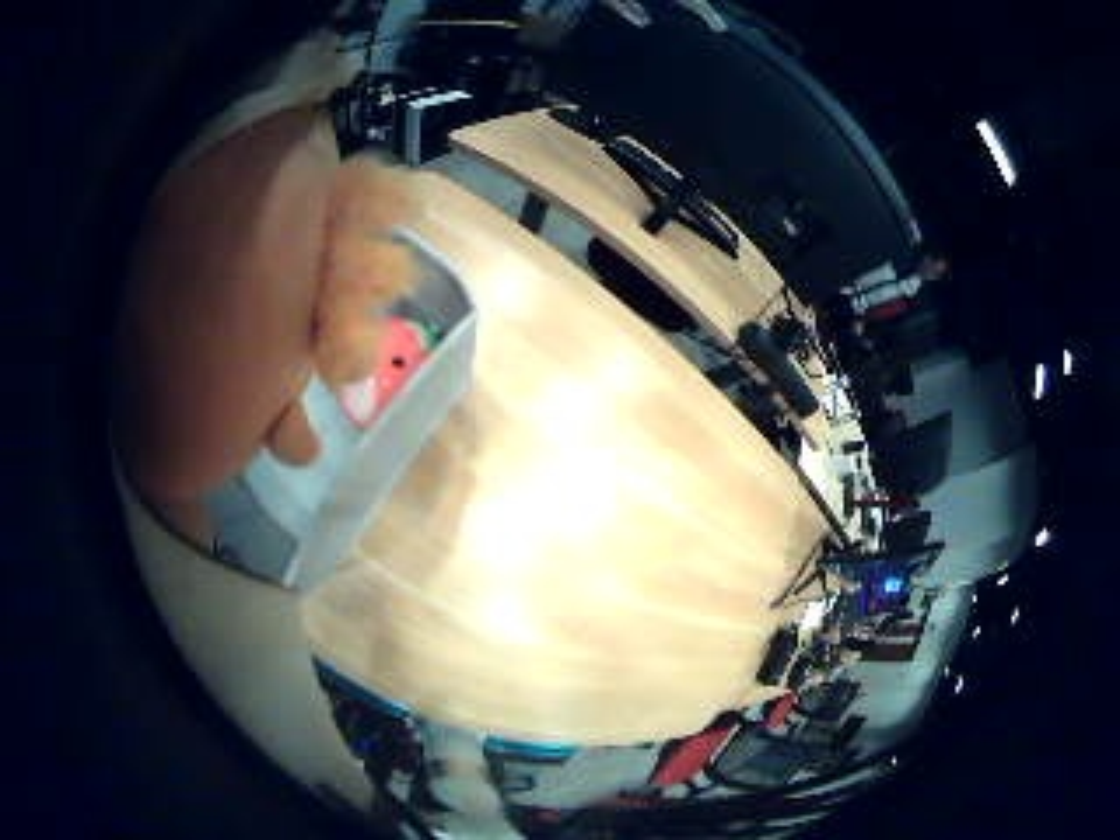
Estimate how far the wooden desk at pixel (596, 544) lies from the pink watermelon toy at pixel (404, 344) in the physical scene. Around 33.7 cm
